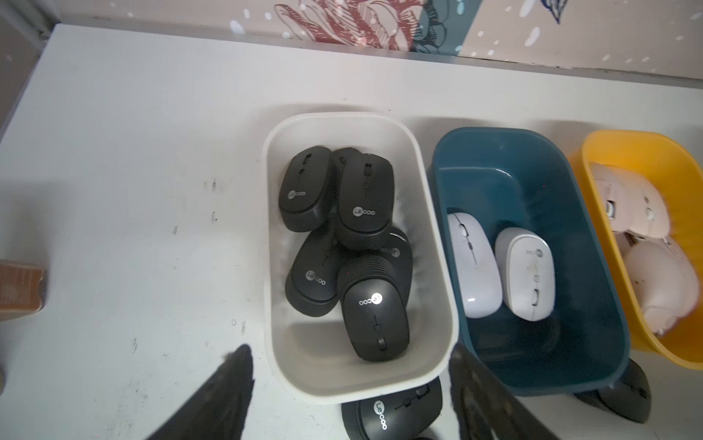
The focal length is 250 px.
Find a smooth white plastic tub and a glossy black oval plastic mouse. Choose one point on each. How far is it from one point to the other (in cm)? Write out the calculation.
Smooth white plastic tub: pixel (323, 385), depth ≈ 19.8 cm
Glossy black oval plastic mouse: pixel (367, 185), depth ≈ 24.8 cm
Difference across the image ≈ 16.0 cm
Depth difference = 24.8 - 19.8 = 5.0 cm
Distance = sqrt(difference across the image^2 + depth difference^2) = sqrt(16.0^2 + 5.0^2) = 16.8 cm
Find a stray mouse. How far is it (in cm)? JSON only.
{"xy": [474, 259], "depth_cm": 27.2}
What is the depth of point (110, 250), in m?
0.259
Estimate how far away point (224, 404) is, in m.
0.074
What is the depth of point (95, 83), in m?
0.317
